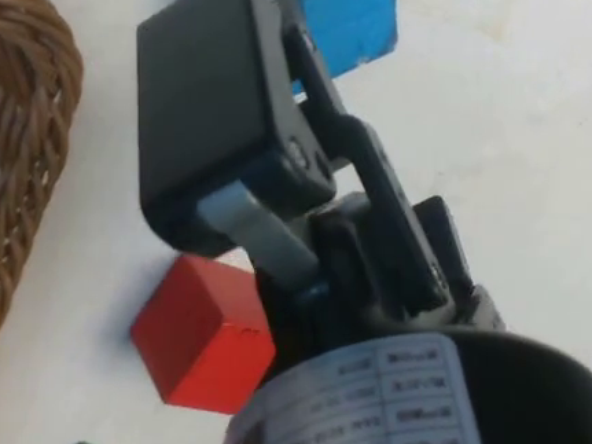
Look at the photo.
what depth is pixel (166, 338) at
Options: 81 cm | 36 cm | 54 cm | 121 cm
36 cm

i need the depth for pixel (540, 58)
Options: 41 cm | 24 cm | 8 cm | 14 cm
41 cm

Pixel (166, 430) is how far from the camera?
Options: 91 cm | 22 cm | 44 cm | 10 cm
44 cm

How far away from the viewer does pixel (6, 216) sit?
Options: 25 cm | 16 cm
25 cm

